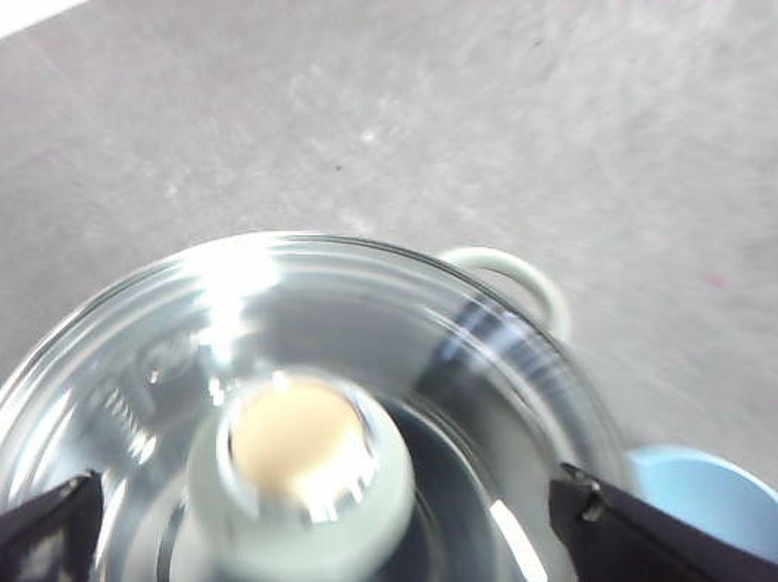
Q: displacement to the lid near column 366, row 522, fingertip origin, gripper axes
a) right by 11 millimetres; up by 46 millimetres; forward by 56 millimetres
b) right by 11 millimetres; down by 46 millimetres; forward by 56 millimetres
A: b)
